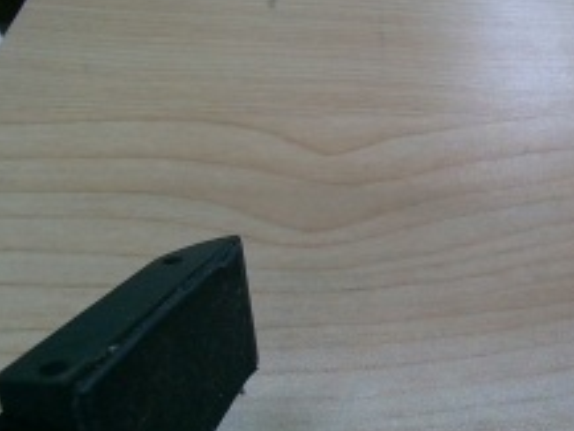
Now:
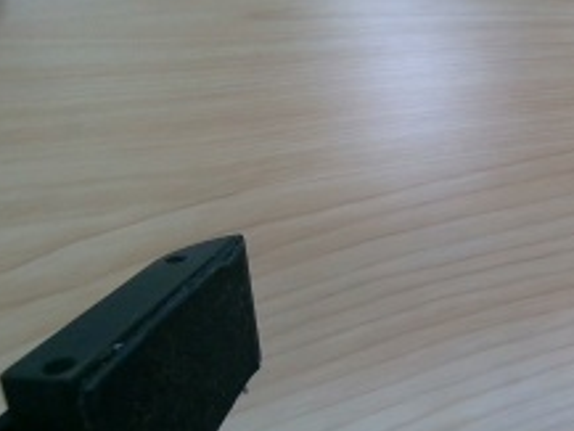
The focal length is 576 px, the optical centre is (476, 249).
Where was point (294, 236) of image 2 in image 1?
out of view
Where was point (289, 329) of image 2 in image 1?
out of view
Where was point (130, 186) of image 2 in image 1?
[438, 95]
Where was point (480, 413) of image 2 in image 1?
out of view
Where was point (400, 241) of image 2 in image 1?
out of view
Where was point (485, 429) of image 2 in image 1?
out of view
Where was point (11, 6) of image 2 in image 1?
out of view
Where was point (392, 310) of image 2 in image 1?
out of view
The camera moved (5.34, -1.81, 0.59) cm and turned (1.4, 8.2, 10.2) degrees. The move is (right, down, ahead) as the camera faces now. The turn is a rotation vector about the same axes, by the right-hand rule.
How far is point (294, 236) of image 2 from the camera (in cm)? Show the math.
Same point in image 1: out of view, so can't triangulate
Depth by eye ≈ 15.3 cm
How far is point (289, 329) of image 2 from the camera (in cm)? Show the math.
Same point in image 1: out of view, so can't triangulate
Depth by eye ≈ 13.6 cm
